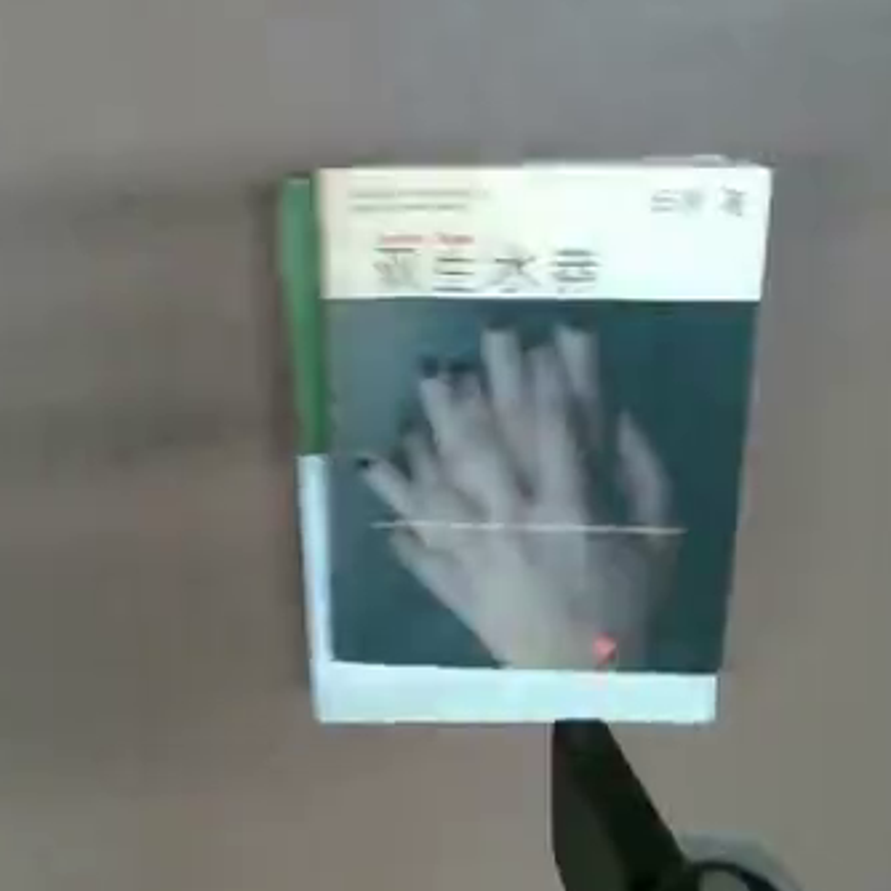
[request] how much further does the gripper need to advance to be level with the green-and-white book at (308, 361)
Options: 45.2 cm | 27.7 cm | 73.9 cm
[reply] 27.7 cm
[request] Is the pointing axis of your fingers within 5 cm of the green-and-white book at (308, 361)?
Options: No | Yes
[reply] Yes
